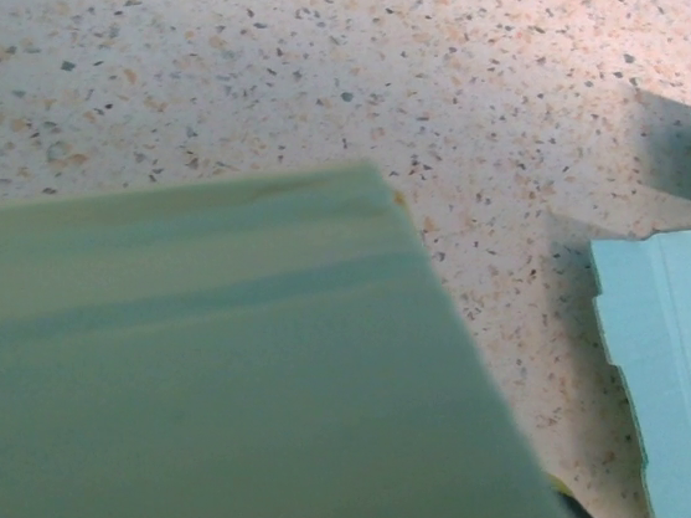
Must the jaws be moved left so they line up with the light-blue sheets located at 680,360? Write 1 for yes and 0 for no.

0

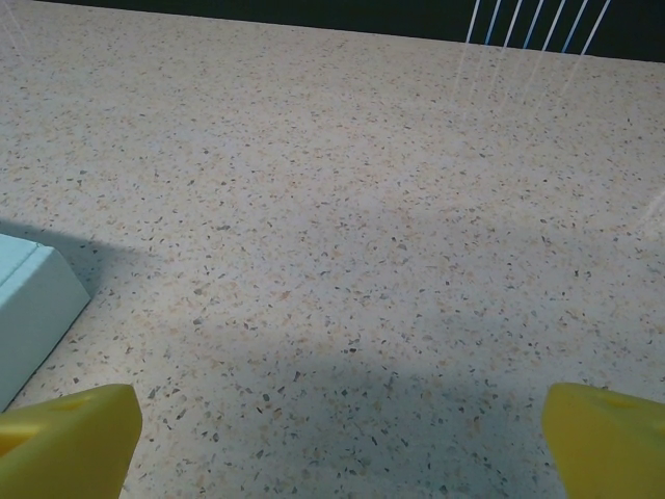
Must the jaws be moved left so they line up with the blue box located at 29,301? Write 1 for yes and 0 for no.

1

